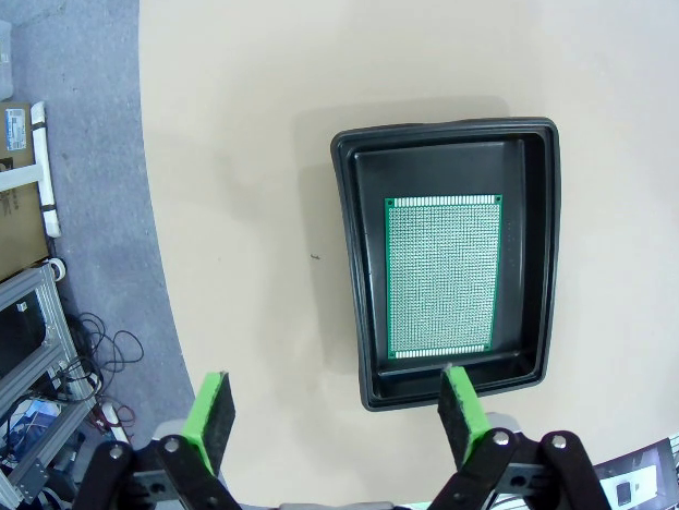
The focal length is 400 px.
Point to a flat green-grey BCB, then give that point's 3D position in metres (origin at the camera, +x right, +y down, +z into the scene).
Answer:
[443,277], at (0.071, 0.015, 0.264)

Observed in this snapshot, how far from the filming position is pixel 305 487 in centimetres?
33.7

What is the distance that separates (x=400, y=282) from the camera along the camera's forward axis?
10.45 inches

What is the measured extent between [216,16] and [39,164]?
125.4cm

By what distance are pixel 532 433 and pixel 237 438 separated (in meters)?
0.274

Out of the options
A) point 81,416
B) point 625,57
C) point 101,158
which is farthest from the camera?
point 81,416

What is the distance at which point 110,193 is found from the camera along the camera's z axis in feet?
3.626

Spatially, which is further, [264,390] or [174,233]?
[264,390]

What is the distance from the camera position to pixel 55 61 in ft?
3.171

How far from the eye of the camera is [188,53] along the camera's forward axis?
22.0 cm

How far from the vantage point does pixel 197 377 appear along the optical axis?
0.296 meters

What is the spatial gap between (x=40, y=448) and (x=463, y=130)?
1.447 meters

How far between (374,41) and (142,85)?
0.157 meters

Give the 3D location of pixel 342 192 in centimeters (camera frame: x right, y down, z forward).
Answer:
(0.2, -3.5, 21.6)

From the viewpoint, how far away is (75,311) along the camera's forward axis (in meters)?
1.244

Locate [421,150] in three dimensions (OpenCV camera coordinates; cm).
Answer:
(5.1, -6.5, 23.8)

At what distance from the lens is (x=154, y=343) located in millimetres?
1273

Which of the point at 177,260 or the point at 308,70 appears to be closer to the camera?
the point at 308,70
